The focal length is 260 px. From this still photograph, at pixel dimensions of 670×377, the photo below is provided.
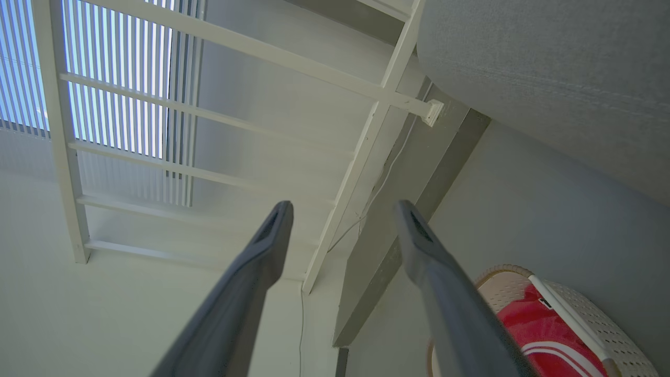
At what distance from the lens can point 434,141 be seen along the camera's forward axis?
744 millimetres

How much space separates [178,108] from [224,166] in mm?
382

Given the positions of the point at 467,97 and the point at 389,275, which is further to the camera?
the point at 389,275

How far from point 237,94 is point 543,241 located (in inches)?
38.49

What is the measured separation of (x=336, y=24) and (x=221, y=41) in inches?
16.08

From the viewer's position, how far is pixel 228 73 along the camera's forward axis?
0.887 meters

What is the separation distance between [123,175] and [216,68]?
51.6 centimetres

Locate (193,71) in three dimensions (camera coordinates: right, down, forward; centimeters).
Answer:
(-41.7, -34.2, 74.7)

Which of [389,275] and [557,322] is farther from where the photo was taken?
[389,275]

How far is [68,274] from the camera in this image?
34.47 inches

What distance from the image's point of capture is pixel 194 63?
73.2cm

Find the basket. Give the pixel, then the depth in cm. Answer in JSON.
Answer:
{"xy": [602, 319], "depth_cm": 31.9}

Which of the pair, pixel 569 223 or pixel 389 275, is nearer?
pixel 569 223

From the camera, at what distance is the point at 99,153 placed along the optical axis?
73.9cm

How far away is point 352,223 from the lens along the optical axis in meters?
1.201

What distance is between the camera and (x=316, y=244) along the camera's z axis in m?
0.990

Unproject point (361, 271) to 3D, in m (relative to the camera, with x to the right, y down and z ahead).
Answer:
(0.109, 0.334, 1.010)

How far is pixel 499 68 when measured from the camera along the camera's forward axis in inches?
9.59
